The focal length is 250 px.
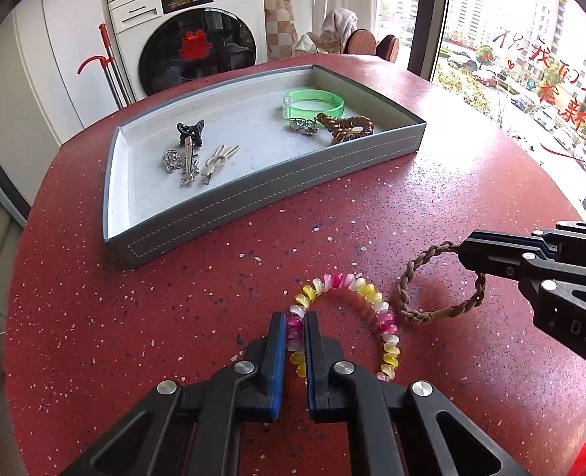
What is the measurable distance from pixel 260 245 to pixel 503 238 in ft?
0.50

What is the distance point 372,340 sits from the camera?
0.13m

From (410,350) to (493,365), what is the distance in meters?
0.07

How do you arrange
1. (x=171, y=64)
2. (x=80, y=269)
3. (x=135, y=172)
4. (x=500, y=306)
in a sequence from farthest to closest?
(x=171, y=64) → (x=135, y=172) → (x=80, y=269) → (x=500, y=306)

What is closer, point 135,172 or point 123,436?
point 123,436

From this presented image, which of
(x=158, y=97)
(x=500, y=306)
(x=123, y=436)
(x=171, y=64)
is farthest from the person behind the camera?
(x=171, y=64)

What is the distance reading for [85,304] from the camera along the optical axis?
0.462ft

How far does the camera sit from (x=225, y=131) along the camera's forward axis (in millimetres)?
247

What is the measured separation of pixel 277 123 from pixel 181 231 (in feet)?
0.54

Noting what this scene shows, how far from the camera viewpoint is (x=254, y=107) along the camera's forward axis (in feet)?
0.92

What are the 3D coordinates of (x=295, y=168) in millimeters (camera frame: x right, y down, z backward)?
(2, -48, -169)

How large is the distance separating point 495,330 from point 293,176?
0.599ft

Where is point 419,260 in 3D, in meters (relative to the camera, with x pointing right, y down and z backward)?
(0.081, 0.014, -0.145)

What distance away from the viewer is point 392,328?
124 mm

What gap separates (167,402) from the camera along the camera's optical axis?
5.5 centimetres

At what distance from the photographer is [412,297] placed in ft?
0.46

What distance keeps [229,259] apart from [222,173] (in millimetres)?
86

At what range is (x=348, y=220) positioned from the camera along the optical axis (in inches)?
6.96

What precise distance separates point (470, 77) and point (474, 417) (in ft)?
17.57

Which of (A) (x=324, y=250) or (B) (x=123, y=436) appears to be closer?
(B) (x=123, y=436)

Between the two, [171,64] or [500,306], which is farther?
[171,64]

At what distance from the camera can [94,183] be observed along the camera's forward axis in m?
0.23

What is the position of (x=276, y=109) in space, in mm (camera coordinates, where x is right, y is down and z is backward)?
(-20, -156, -274)
